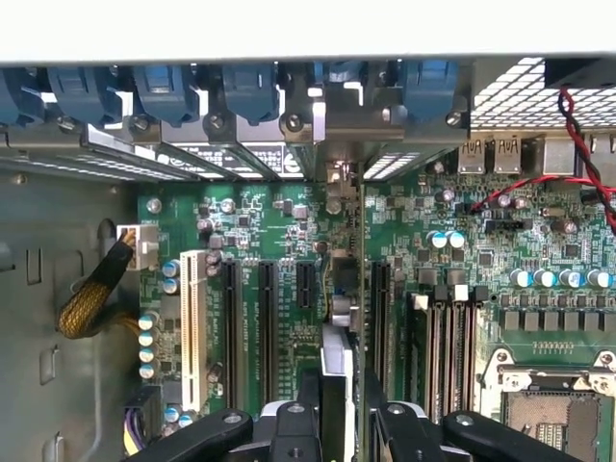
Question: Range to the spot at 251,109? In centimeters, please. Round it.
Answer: ~9 centimeters

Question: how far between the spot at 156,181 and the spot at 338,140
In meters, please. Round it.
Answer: ~0.14 meters

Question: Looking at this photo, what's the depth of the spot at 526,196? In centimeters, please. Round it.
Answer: ~20 centimeters

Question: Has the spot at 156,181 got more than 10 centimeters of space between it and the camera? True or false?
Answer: True

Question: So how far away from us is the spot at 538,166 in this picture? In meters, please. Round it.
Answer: ~0.18 meters

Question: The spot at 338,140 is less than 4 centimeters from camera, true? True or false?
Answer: False

